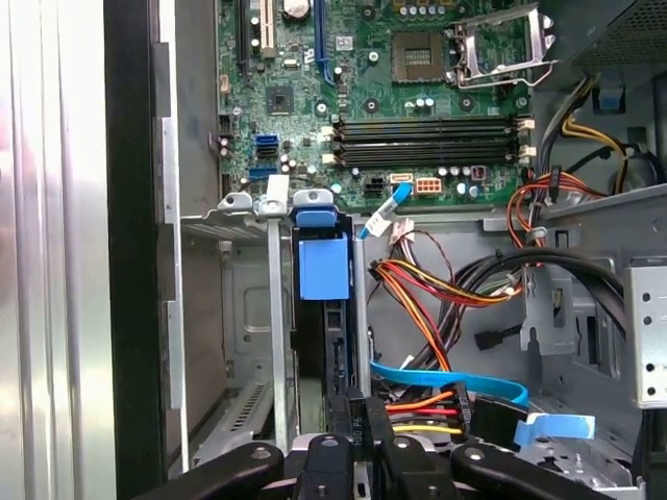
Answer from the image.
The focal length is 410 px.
Q: So how far away from us is the spot at pixel column 389, row 164 in this picture (mm)? Return JSON.
A: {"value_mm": 325}
Q: So how far away from us is the spot at pixel column 646, row 214 in this picture (mm)? Return JSON.
A: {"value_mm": 214}
Q: So how far away from us is the spot at pixel column 120, row 406 in this picture (mm)? Return JSON.
A: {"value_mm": 165}
